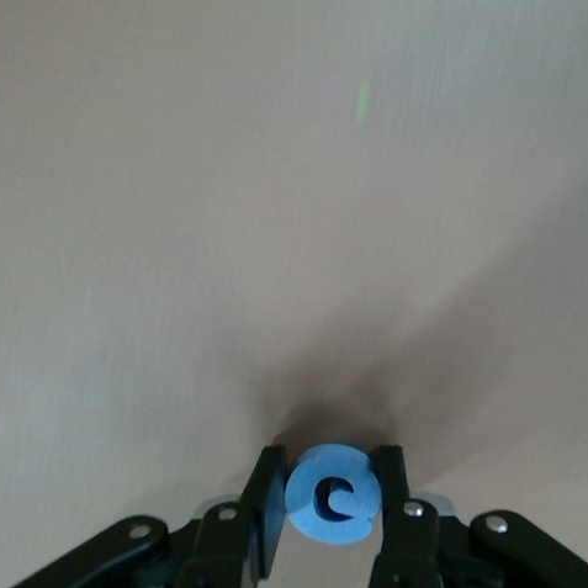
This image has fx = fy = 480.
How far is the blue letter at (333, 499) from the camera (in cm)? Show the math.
Real size: about 3.1 cm
Edges: (333, 444), (333, 544)
Size in the image = 544 - 444 = 100 px
Distance = focal length * real size / size in the image = 480 * 3.1 / 100 = 14.9 cm
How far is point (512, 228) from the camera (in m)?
0.151
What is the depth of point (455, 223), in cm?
15.1
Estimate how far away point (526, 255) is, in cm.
15.2
